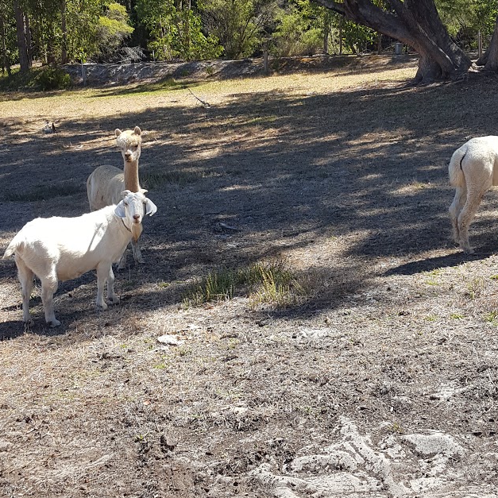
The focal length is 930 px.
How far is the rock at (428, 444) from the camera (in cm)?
514.1
